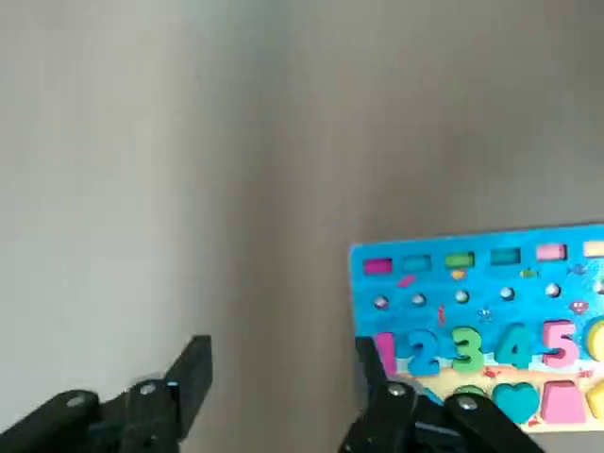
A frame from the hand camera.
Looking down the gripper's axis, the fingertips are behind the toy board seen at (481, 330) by 16.3 centimetres.
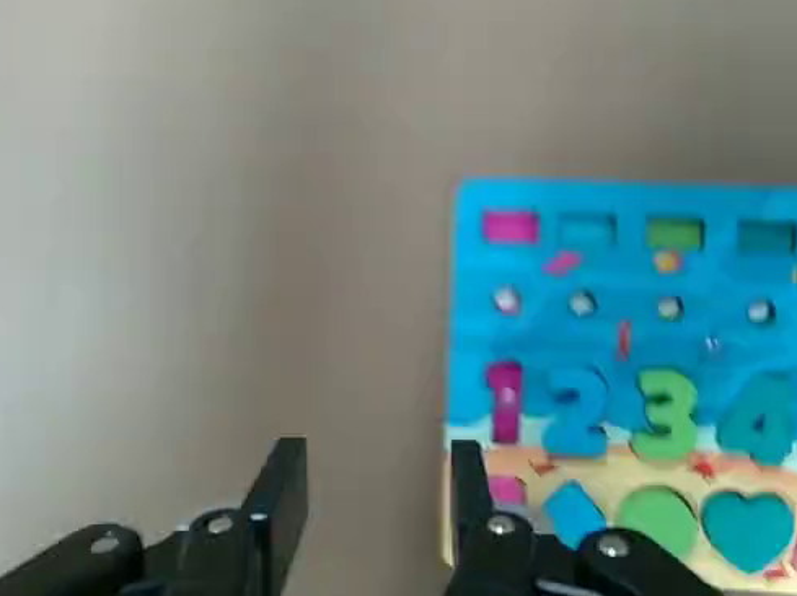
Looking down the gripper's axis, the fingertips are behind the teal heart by 11.3 centimetres.
